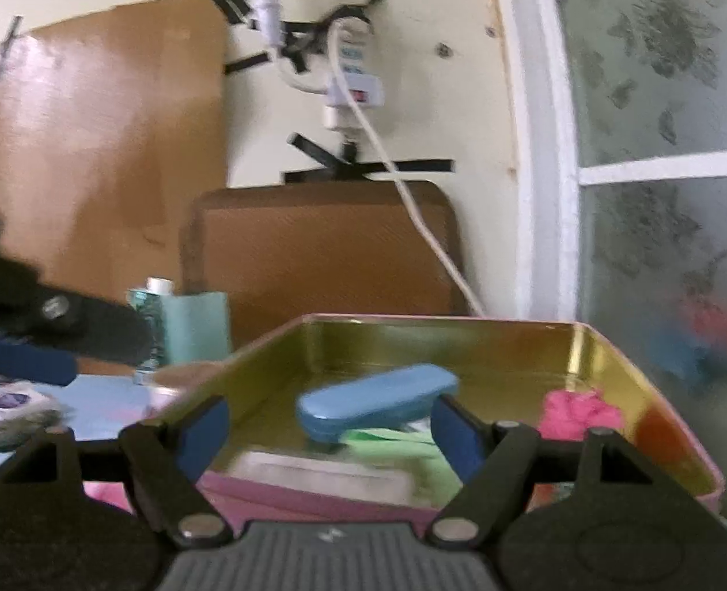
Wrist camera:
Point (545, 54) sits 506 millimeters from the camera.
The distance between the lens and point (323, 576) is 46 millimeters.
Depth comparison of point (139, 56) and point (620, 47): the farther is point (139, 56).
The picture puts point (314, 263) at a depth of 531 millimeters.
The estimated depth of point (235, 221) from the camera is 515 millimeters.
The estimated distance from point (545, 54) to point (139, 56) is 569 millimeters.
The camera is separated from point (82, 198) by 492 millimeters.
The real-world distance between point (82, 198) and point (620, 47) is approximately 715 millimeters.
